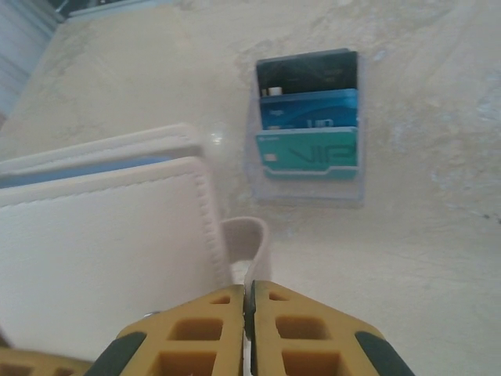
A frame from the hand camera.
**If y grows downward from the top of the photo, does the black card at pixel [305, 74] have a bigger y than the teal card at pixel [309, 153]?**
no

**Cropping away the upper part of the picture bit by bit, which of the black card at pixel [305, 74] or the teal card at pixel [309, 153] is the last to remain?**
the teal card

